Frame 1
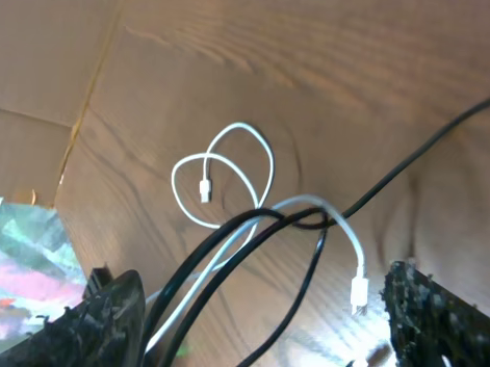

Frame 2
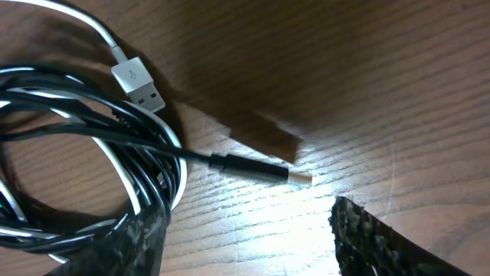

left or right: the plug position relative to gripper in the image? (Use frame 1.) right
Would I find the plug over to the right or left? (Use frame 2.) left
